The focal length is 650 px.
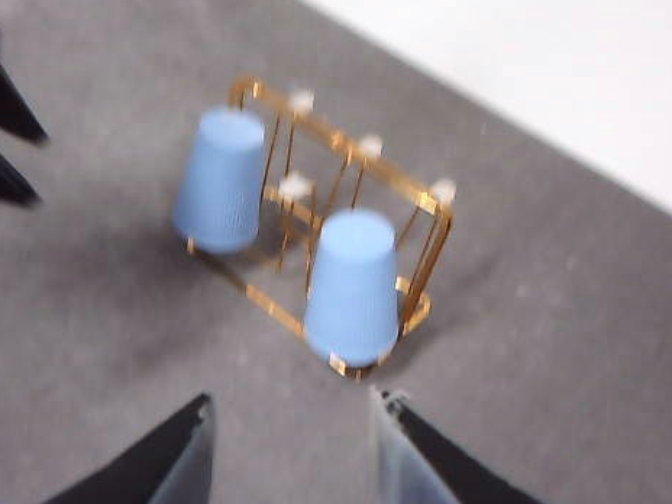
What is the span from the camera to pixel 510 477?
540mm

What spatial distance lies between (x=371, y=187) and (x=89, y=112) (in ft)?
1.096

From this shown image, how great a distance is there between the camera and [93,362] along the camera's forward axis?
1.751 ft

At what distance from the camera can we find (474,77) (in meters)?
0.916

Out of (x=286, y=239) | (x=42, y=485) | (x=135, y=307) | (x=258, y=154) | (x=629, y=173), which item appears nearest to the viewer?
(x=42, y=485)

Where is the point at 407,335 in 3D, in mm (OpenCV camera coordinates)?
(68, 79, 620)

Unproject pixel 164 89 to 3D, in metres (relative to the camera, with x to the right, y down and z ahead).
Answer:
(-0.210, -0.199, 0.803)

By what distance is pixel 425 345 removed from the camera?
616 mm

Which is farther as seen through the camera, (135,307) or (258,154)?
(135,307)

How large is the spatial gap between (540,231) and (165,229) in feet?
1.367

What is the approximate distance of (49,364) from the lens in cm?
52.6

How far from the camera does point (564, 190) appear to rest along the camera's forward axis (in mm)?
818

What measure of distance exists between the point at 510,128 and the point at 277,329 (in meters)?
0.474

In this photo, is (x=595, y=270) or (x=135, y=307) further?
(x=595, y=270)

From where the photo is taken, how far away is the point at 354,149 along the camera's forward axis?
555 millimetres

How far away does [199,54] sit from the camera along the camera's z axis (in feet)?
2.857

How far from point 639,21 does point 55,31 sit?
0.698m

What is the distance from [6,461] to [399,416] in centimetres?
44.7

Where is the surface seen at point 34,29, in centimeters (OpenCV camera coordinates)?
(-38.5, -28.3, 83.3)

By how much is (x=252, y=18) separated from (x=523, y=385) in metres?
0.654

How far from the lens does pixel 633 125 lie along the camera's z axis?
2.662ft

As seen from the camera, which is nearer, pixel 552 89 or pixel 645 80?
pixel 645 80

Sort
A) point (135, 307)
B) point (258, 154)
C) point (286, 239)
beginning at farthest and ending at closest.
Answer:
1. point (286, 239)
2. point (135, 307)
3. point (258, 154)
